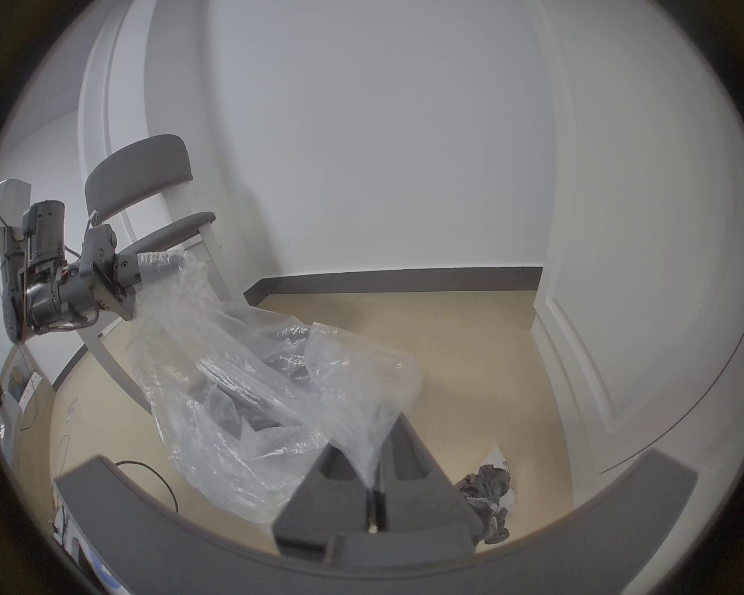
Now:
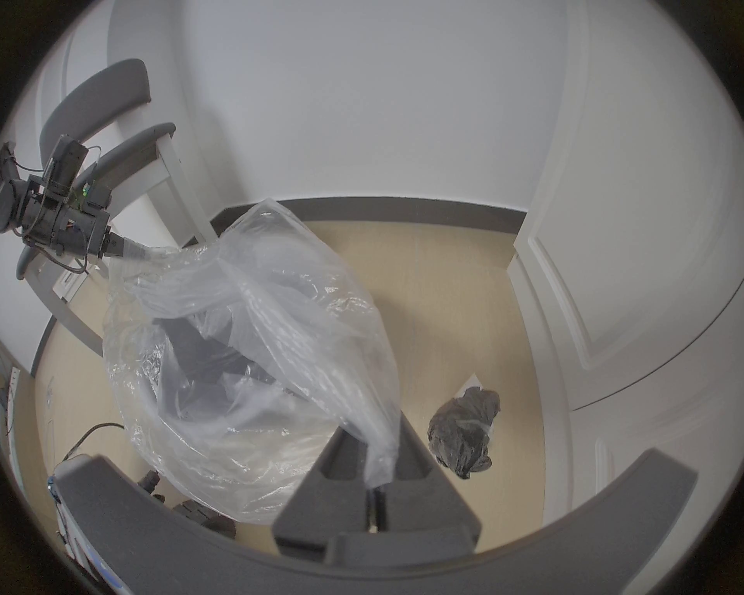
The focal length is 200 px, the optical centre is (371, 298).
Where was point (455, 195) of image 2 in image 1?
[472, 261]
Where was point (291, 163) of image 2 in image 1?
[320, 241]
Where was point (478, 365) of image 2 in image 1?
[503, 435]
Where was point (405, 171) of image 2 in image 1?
[423, 244]
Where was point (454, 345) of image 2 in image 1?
[478, 416]
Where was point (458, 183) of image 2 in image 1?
[475, 250]
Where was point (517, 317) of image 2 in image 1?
[543, 380]
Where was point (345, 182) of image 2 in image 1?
[369, 258]
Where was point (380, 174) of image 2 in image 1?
[400, 248]
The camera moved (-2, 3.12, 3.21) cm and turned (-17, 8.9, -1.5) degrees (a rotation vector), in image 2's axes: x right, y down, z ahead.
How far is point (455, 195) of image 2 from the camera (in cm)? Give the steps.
In image 1: (472, 261)
Lens distortion: too large to triangulate
Estimated depth ≈ 56.4 cm
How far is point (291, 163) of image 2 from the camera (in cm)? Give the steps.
In image 1: (320, 241)
Lens distortion: too large to triangulate
Estimated depth ≈ 55.8 cm
